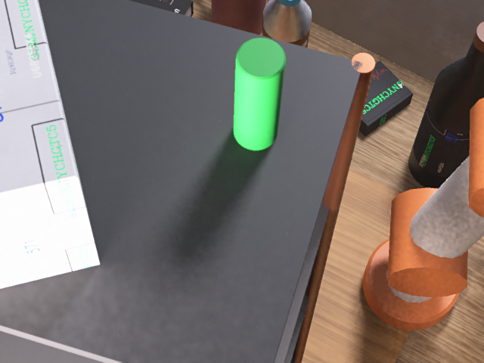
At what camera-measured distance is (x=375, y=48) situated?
1.645 meters

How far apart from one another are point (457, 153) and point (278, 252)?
2.555ft

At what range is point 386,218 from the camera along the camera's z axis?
1359mm

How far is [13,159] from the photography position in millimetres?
460

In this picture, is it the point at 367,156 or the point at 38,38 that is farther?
the point at 367,156

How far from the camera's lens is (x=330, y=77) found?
59.7cm

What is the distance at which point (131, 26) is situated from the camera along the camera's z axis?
2.000 ft

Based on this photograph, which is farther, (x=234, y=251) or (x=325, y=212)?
(x=325, y=212)

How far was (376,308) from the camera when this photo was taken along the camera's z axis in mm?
1282

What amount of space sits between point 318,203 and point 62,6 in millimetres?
187

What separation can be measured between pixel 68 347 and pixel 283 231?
123 mm

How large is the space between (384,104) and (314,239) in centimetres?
68.3

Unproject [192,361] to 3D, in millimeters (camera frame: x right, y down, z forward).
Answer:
(-24, 87, 524)

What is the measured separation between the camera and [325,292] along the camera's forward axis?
1.313 meters

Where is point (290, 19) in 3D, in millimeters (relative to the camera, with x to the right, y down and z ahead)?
(60, -200, 1330)

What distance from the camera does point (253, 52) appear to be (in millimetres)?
517

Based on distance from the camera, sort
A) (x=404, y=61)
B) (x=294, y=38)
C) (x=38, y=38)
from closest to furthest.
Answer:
(x=38, y=38) < (x=294, y=38) < (x=404, y=61)
